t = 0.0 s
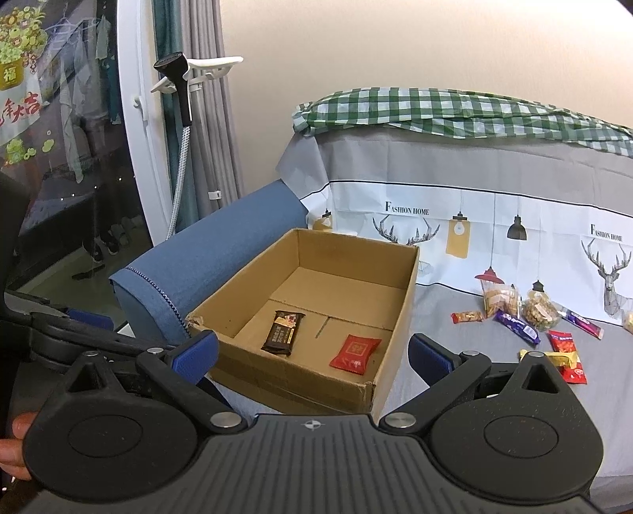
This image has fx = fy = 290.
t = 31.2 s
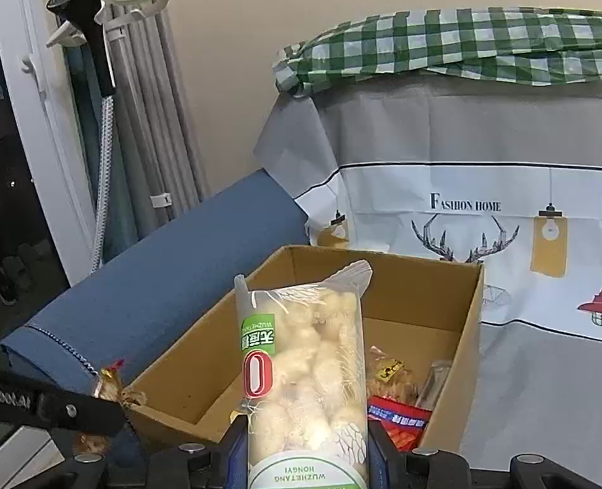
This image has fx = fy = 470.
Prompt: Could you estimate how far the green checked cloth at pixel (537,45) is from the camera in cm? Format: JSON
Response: {"answer_cm": 68.5}

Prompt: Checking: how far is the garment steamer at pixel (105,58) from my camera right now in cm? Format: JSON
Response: {"answer_cm": 86.5}

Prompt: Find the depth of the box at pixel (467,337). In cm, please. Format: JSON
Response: {"answer_cm": 43.5}

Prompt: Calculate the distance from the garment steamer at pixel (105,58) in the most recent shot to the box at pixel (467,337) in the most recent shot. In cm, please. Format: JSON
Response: {"answer_cm": 85.0}

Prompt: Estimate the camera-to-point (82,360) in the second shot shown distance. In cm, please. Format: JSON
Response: {"answer_cm": 44.7}

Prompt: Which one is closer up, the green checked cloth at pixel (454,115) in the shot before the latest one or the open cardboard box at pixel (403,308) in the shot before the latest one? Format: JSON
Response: {"answer": "open cardboard box"}

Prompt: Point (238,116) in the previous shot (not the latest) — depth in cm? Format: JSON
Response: {"answer_cm": 111.5}

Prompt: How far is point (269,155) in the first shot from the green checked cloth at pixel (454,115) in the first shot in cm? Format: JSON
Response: {"answer_cm": 73.8}

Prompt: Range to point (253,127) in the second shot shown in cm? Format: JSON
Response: {"answer_cm": 118.7}

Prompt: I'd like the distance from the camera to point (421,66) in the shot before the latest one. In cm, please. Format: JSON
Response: {"answer_cm": 74.2}

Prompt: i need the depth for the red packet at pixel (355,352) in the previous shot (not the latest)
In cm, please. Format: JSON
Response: {"answer_cm": 43.6}

